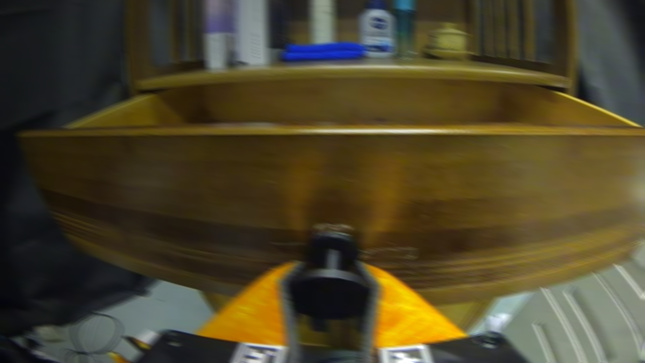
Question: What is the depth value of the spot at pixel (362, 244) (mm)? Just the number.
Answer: 155

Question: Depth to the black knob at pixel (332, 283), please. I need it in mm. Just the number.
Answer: 120

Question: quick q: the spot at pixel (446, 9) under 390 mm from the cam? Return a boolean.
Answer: False

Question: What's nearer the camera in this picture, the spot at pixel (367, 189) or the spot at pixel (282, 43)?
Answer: spot at pixel (367, 189)

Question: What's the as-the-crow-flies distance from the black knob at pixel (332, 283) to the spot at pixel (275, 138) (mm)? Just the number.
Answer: 77

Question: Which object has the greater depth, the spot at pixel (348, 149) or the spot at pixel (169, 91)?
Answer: spot at pixel (169, 91)

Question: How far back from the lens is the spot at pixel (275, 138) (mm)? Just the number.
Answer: 128

